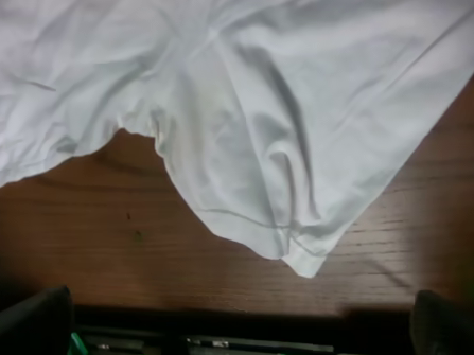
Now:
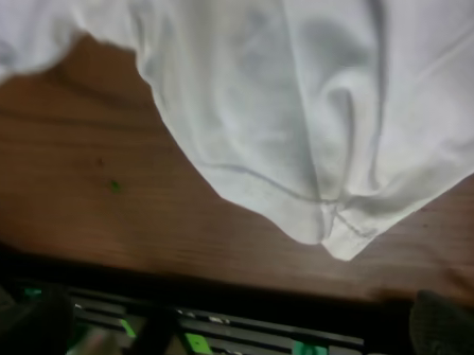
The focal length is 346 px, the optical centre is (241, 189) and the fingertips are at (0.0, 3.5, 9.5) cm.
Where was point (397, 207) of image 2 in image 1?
[333, 229]
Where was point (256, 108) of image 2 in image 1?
[230, 168]
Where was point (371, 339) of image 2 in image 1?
[339, 348]
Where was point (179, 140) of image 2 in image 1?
[183, 194]
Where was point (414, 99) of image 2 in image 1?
[326, 156]
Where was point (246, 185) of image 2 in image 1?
[229, 222]
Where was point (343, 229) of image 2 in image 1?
[300, 251]
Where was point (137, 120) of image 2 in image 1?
[155, 183]
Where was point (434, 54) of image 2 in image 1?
[331, 128]
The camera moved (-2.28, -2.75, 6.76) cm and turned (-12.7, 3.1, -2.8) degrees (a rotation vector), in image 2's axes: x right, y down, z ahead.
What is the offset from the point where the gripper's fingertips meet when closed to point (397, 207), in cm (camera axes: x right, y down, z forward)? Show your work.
Same point in image 1: (333, 229)
Lens distortion: small
Without the rotation = (333, 229) rotated by (12.7, -3.1, 2.8) degrees = (313, 156)
Shift in x = 313 - 397 = -84 px
Pixels from centre = 313 - 241 = 72 px
Depth = (focal length · move right - pixels from centre · move ahead) / shift = (346 · (-2.28) - 72 · 6.76) / (-84) = (-788.88 - 486.72) / (-84) = -1275.6 / (-84) = 15.2 cm
Right of the camera = (x - centre x) · depth / focal length = (397 - 241) · 15.2 / 346 = 6.9 cm
Down from the camera = (y - centre y) · depth / focal length = (207 - 189) · 15.2 / 346 = 0.8 cm
From the fingertips = (right, down, depth) - fingertips = (6.9, 0.8, 15.2) - (0.0, 3.5, 9.5) = (6.9, -2.7, 5.7) cm
Would the fingertips close on that exact spot? no
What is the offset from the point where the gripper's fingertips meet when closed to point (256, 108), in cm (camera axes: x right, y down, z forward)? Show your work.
Same point in image 1: (230, 168)
Lens distortion: small
Without the rotation = (230, 168) rotated by (12.7, -3.1, 2.8) degrees = (213, 87)
Shift in x = 213 - 256 = -43 px
Pixels from centre = 213 - 241 = -28 px
Depth = (focal length · move right - pixels from centre · move ahead) / shift = (346 · (-2.28) - (-28) · 6.76) / (-43) = (-788.88 - (-189.28)) / (-43) = -599.6 / (-43) = 13.9 cm
Right of the camera = (x - centre x) · depth / focal length = (256 - 241) · 13.9 / 346 = 0.6 cm
Down from the camera = (y - centre y) · depth / focal length = (108 - 189) · 13.9 / 346 = -3.3 cm
From the fingertips = (right, down, depth) - fingertips = (0.6, -3.3, 13.9) - (0.0, 3.5, 9.5) = (0.6, -6.8, 4.4) cm
Would the fingertips close on that exact spot? no
